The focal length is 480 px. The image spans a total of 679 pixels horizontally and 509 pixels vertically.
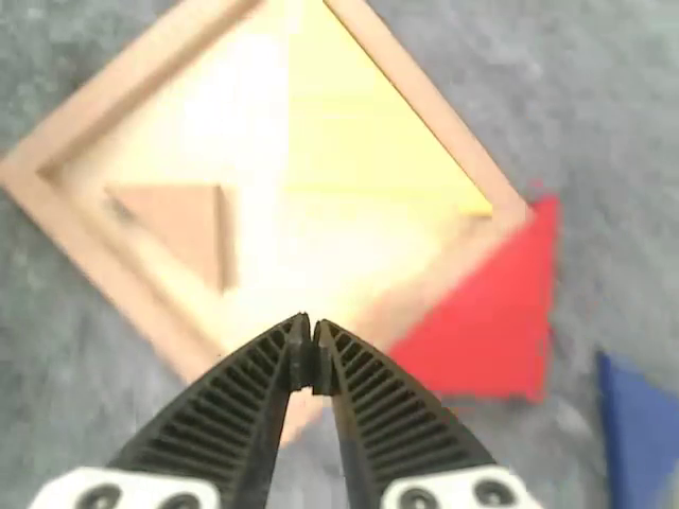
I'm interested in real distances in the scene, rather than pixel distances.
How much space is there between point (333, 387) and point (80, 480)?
5.7cm

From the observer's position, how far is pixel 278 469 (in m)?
0.166

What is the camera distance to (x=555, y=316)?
17.2cm

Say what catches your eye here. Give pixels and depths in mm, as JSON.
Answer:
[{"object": "red triangle", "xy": [488, 319], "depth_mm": 164}]

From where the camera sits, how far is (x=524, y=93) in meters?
0.169

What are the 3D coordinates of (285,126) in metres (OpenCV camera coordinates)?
(-0.021, -0.043, 0.160)

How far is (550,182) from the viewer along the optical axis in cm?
17.0

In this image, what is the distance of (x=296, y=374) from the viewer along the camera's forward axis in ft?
0.381

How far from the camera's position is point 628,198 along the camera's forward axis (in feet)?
0.572

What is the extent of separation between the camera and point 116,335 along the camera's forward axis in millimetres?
158

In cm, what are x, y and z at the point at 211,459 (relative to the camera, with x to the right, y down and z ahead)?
(-2.3, 3.5, 8.1)

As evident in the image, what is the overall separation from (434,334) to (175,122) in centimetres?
11.1

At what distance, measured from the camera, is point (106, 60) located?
0.154 metres

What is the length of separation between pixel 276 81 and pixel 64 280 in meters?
0.095
